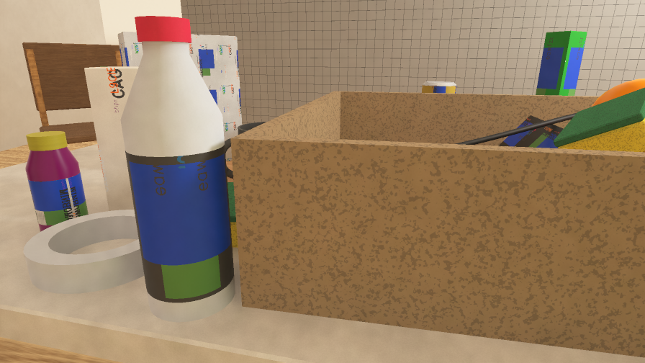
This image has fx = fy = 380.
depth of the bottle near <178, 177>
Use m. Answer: 0.224 m.
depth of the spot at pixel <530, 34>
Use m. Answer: 0.870 m.
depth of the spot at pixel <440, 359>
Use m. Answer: 0.222 m.
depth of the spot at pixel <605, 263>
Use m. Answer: 0.212 m.
